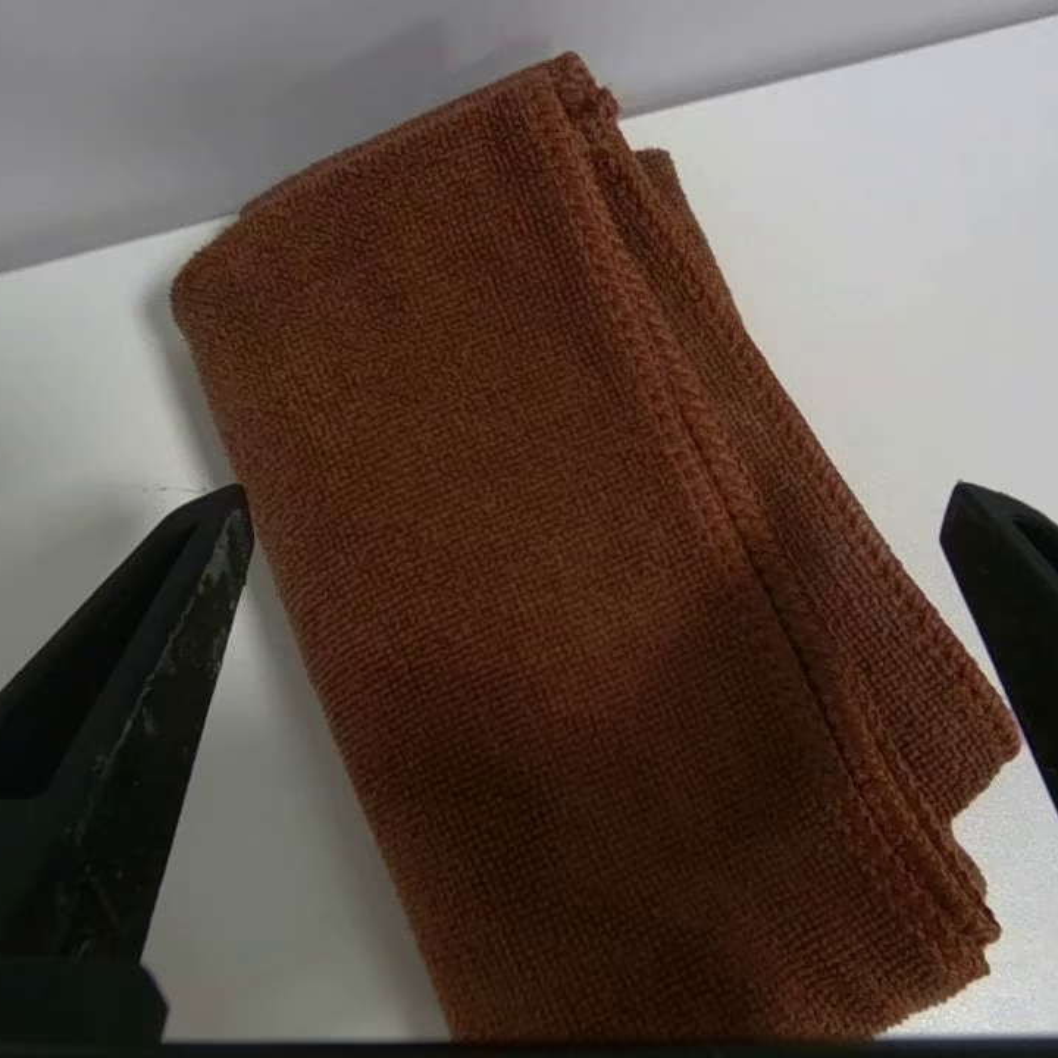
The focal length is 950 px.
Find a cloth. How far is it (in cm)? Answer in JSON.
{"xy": [666, 710], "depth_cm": 14.5}
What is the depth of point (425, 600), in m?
0.151
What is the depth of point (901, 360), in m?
0.209
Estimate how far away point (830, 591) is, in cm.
15.3
